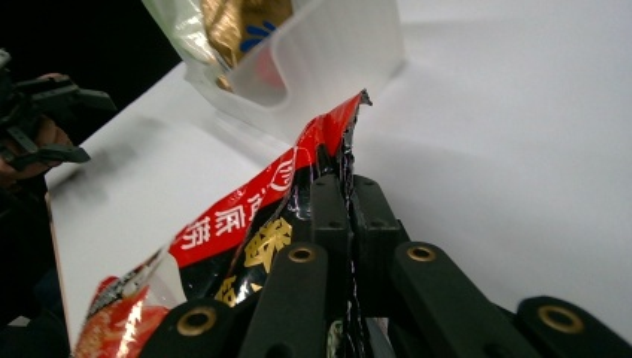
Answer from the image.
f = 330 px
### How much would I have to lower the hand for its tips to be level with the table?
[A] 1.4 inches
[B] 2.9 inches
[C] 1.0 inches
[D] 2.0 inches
[B]

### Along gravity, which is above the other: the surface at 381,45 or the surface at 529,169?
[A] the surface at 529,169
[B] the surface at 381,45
[B]

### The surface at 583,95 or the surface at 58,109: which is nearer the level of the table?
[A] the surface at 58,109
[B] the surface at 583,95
[B]

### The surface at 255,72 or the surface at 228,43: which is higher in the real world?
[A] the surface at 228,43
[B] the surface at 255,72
[A]

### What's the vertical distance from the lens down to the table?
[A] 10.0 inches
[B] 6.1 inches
[B]

